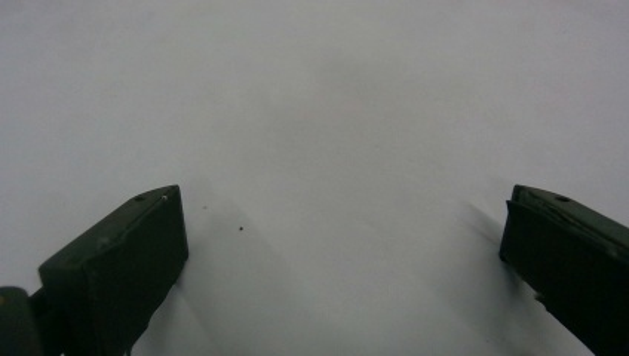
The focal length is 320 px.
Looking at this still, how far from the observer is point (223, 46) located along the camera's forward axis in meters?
0.134

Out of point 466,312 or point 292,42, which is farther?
point 292,42

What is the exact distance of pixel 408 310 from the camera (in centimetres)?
9.0

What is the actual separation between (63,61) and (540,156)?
0.187 m

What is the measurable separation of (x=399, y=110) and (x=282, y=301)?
0.078 m

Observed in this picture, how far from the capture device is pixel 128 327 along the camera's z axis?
2.47 inches

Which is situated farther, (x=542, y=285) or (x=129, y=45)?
(x=129, y=45)

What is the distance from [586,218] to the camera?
0.216ft

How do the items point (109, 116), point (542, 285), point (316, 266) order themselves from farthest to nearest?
point (109, 116) > point (316, 266) > point (542, 285)

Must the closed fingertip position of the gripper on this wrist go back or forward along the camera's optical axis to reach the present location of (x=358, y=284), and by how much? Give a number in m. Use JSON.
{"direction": "back", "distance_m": 0.020}

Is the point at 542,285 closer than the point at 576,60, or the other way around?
the point at 542,285

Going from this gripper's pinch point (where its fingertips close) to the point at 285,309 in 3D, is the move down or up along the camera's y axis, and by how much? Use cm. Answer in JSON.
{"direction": "down", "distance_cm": 3.0}

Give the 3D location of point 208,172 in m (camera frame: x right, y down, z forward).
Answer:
(-0.036, -0.002, 0.109)

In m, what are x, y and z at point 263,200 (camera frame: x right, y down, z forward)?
(-0.016, 0.008, 0.104)

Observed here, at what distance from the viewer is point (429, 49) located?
13.3cm

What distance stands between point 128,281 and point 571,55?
0.564 feet

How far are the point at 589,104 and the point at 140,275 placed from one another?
0.157m

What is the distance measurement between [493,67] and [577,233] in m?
0.087

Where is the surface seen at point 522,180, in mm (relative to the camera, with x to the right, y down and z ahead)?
(70, 1, 107)

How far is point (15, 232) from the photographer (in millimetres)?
100

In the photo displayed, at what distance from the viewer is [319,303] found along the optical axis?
91mm

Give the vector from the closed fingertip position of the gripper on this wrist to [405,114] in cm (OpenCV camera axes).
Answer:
(2.5, -3.0, 0.6)

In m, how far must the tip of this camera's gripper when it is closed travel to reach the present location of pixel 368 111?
0.033

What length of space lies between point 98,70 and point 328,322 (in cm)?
13.0

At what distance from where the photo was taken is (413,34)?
0.136m

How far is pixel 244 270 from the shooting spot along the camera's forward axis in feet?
0.310

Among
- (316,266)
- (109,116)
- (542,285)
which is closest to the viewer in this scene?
(542,285)
